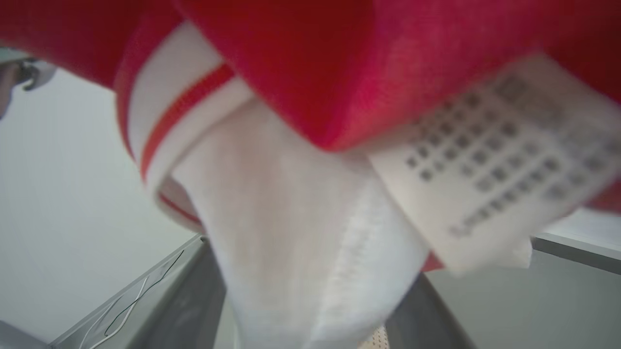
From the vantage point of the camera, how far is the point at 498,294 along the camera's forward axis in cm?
49.7

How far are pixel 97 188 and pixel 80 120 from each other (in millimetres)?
143

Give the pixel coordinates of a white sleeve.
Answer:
[290, 232]

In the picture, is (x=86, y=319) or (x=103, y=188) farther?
(x=86, y=319)

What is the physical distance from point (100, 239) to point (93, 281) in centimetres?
31.3

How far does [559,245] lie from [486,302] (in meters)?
0.190

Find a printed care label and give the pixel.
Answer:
[495, 159]

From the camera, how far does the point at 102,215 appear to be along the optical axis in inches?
20.69

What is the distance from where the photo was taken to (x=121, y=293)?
2.847ft

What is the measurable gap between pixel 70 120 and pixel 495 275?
0.954m

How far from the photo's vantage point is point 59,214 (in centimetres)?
46.1

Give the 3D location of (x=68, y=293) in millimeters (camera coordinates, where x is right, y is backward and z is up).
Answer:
(-577, -530, -238)

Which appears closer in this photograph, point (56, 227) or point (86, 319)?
point (56, 227)

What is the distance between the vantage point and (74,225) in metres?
0.494

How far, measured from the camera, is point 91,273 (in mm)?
690

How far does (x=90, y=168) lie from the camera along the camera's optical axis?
475mm

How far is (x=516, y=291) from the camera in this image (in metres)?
0.489

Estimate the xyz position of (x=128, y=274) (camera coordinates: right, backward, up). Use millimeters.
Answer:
(-669, -846, -298)

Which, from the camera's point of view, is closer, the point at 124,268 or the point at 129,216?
the point at 129,216
